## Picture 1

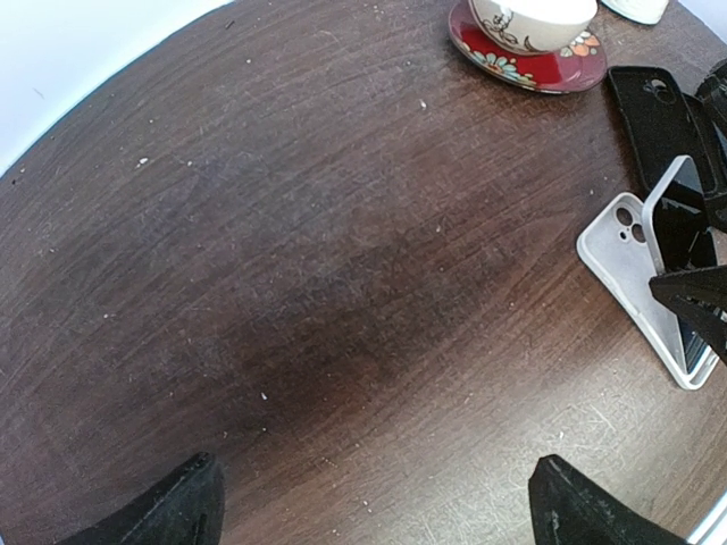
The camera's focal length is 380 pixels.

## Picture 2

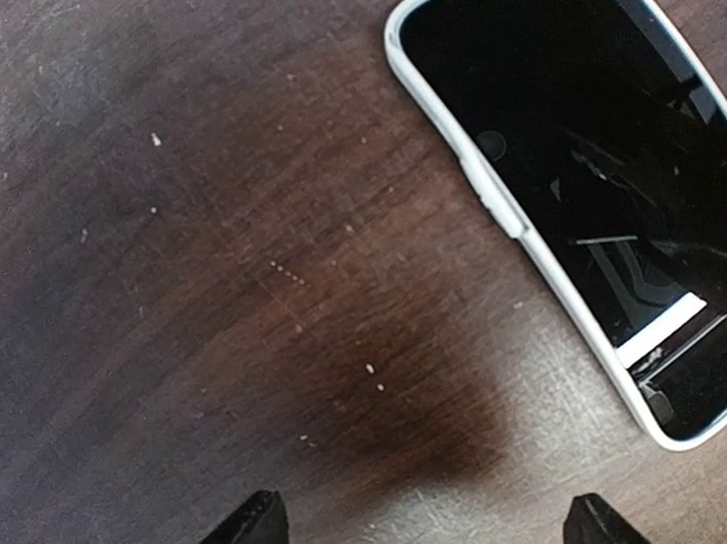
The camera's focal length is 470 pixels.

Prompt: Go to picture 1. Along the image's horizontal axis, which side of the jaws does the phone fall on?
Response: right

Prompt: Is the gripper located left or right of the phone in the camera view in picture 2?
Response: left

